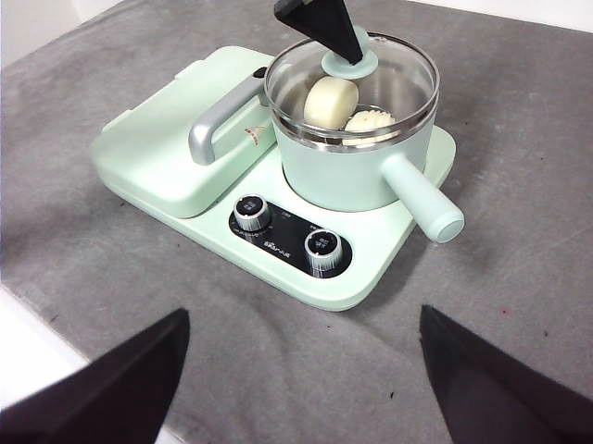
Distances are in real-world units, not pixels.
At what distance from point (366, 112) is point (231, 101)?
0.453 feet

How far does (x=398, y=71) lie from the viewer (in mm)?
409

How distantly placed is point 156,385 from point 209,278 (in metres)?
0.350

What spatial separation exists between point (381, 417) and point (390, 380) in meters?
0.031

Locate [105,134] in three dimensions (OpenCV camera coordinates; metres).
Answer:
(-0.224, -0.097, 0.473)

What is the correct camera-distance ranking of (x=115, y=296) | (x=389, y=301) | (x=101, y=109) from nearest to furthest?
(x=389, y=301), (x=115, y=296), (x=101, y=109)

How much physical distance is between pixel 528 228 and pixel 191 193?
13.76 inches

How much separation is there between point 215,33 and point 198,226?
20.06 inches

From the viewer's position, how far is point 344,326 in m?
0.395

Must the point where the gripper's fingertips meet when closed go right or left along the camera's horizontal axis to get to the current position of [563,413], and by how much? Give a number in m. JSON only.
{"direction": "right", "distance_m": 0.042}

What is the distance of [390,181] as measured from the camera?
35.8cm

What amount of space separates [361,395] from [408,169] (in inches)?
7.70

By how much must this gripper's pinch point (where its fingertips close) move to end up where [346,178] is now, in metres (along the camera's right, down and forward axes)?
(0.038, -0.067, 0.249)

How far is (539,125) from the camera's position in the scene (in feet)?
1.757

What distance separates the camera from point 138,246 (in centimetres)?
48.2

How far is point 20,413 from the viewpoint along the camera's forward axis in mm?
71

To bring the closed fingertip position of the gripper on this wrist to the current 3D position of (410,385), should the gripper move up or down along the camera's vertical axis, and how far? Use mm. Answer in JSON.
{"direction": "down", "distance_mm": 110}

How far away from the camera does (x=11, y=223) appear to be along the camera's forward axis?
527 mm

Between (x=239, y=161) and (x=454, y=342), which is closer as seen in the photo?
(x=454, y=342)

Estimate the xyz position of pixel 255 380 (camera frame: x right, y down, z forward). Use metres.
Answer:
(-0.043, 0.143, 0.373)

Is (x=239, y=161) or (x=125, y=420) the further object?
(x=239, y=161)

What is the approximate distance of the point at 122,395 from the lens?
86 mm

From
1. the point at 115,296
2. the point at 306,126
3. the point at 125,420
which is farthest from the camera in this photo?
the point at 115,296

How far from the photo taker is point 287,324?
1.322 ft

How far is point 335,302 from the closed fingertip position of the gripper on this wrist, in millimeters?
238

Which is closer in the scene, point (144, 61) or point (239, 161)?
point (239, 161)

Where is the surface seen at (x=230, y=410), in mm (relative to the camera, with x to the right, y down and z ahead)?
(-63, 163, 360)
